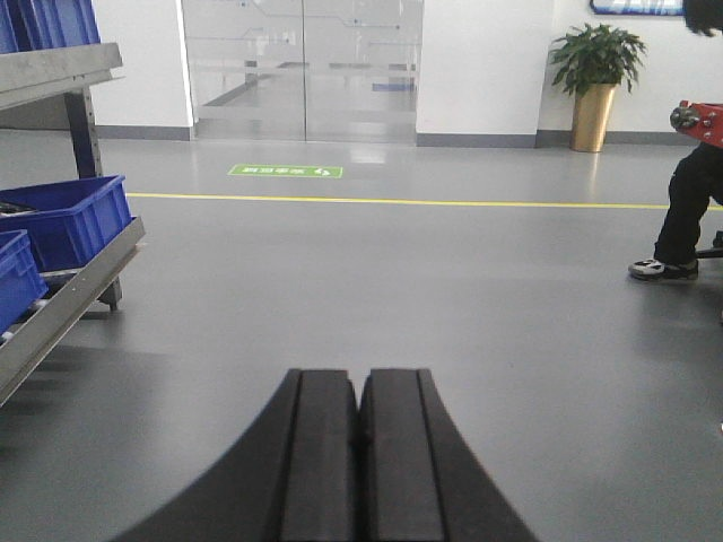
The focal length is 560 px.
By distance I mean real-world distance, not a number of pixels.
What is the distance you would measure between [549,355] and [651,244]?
1212 millimetres

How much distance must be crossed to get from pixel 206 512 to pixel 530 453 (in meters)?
1.434

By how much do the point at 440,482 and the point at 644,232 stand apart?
301.8cm

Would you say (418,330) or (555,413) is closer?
(555,413)

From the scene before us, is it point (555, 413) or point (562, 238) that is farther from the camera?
point (562, 238)

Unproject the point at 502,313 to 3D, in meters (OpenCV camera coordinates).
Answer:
(0.541, 0.228, 1.984)

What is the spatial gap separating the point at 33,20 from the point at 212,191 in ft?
6.528

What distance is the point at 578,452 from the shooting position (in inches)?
53.85

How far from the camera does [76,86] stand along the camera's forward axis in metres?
1.408

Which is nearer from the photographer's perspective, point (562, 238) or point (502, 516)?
point (502, 516)

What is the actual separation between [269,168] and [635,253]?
7.341ft

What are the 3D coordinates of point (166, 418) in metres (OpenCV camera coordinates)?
(-0.470, 0.436, 1.448)

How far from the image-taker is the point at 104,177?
67.69 inches

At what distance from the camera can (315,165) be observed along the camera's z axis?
3821 millimetres

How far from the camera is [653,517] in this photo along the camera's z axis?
1.190 metres

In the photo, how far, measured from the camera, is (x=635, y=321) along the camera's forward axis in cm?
196.0

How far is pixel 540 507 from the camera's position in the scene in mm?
1210

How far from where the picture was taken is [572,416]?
1.490 metres

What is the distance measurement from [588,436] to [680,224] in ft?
3.758

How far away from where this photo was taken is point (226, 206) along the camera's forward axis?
300.6 cm

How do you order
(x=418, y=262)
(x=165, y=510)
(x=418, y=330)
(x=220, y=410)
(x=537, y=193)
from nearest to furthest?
(x=165, y=510) → (x=220, y=410) → (x=418, y=330) → (x=418, y=262) → (x=537, y=193)

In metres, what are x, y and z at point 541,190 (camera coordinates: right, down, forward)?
(1.158, -0.354, 3.377)

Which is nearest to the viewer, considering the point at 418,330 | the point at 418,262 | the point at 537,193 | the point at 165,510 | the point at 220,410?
the point at 165,510
